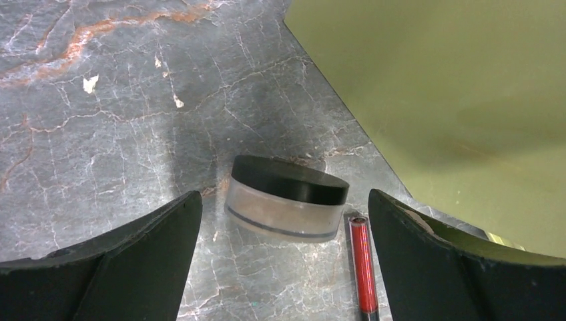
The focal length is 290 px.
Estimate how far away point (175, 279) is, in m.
0.111
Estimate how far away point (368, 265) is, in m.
0.195
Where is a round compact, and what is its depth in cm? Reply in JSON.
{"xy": [286, 198], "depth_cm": 12.6}
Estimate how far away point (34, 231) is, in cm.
16.4
